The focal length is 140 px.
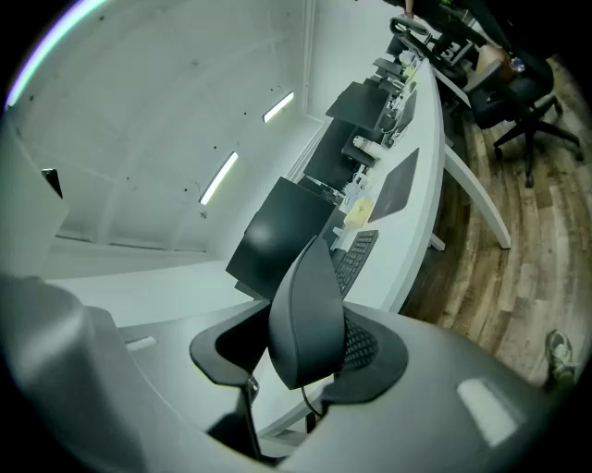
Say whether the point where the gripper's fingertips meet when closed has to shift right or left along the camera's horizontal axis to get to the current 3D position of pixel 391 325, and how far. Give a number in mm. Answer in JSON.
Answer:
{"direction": "right", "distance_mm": 51}

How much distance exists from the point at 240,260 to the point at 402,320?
2.114 feet

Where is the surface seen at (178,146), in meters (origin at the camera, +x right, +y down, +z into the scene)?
(-2.034, -1.487, 1.718)

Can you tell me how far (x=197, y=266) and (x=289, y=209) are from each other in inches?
113.54

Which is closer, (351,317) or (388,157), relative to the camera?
(351,317)

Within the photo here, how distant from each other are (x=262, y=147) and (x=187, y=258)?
11.191ft

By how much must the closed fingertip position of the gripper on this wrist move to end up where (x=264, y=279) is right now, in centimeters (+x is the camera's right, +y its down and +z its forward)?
(-14.1, 15.2, 48.9)

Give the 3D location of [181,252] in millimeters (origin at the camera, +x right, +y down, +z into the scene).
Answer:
(-2601, 436, 2610)

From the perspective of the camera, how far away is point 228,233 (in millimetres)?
3487

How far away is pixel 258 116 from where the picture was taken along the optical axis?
279.1 cm

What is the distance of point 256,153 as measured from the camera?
3488mm

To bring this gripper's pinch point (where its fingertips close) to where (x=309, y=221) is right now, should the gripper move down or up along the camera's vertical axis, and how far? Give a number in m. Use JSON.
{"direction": "up", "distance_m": 0.106}

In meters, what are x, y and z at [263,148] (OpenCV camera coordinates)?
(-0.958, -2.394, 3.515)

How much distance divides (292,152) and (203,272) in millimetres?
3591

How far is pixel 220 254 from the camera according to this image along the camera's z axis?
11.527 feet

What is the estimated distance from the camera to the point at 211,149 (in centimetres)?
234.2

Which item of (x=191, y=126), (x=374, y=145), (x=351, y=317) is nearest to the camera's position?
(x=351, y=317)

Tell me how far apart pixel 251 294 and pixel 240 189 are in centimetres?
329.0

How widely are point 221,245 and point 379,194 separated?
3848 mm

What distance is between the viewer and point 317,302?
0.241 ft

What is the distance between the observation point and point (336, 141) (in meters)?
1.013

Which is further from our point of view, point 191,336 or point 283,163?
point 283,163

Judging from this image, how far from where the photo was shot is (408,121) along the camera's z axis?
47.3 centimetres

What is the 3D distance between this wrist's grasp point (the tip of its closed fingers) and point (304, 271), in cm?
3.9

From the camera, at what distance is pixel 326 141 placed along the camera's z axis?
1.029 m

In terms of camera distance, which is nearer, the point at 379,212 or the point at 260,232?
the point at 379,212

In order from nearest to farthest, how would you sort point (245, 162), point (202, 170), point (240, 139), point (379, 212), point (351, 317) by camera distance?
1. point (351, 317)
2. point (379, 212)
3. point (202, 170)
4. point (240, 139)
5. point (245, 162)
